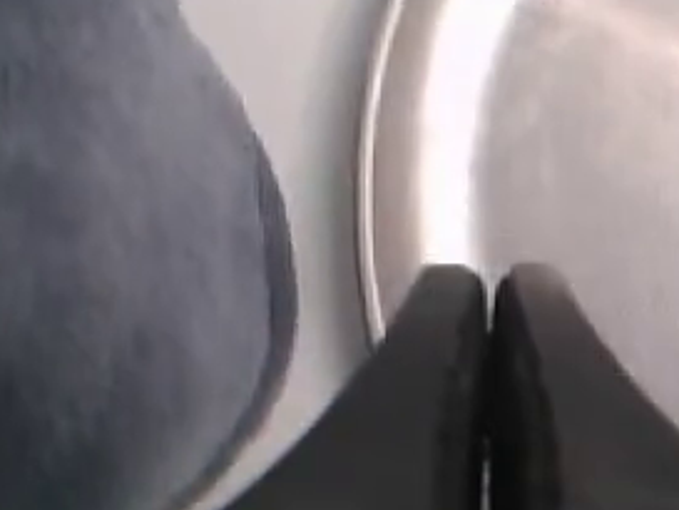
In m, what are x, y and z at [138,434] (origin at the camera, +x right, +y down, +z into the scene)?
(-0.033, 0.029, 0.219)

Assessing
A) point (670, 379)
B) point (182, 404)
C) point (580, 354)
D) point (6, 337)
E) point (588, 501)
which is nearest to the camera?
point (588, 501)

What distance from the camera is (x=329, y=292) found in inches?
10.95

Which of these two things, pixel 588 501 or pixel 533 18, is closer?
pixel 588 501

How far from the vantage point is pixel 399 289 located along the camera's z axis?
0.884 ft

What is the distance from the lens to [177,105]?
0.231 metres

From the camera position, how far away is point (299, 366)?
0.911 feet

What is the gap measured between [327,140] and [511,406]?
18.9 centimetres

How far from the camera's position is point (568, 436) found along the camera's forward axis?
0.084 metres

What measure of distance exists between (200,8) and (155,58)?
0.216 feet

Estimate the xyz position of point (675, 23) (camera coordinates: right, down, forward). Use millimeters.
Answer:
(75, -51, 266)

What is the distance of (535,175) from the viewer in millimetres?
270

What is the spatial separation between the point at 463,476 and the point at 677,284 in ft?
0.625

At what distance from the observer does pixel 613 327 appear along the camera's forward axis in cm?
26.6

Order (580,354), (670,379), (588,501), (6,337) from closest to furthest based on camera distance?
(588,501)
(580,354)
(6,337)
(670,379)

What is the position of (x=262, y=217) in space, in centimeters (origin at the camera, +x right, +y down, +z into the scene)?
(-1.6, -0.8, 26.0)

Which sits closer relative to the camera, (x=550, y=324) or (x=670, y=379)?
(x=550, y=324)

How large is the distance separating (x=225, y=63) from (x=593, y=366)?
0.669 feet

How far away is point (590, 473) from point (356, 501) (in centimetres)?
1.5

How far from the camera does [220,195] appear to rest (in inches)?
9.53

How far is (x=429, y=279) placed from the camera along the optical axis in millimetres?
111
